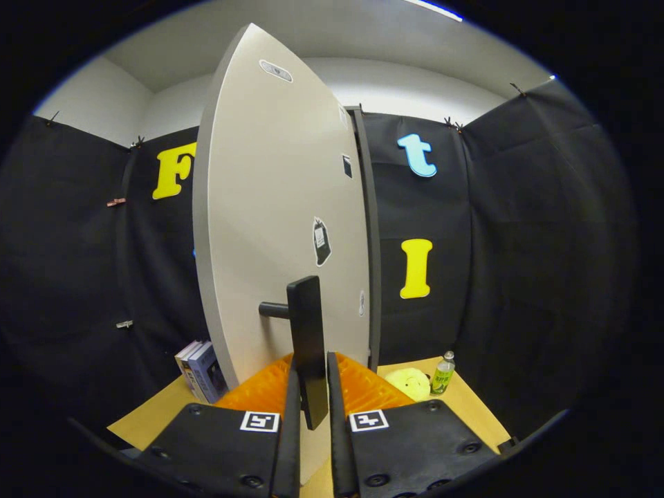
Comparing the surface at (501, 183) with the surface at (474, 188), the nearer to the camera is the surface at (501, 183).
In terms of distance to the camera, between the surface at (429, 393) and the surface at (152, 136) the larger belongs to the surface at (152, 136).
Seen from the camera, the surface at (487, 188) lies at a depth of 34.2 inches.
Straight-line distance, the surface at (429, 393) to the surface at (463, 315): 23.2 inches.
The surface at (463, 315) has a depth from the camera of 39.3 inches.
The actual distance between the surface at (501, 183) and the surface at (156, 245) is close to 63.7 inches.
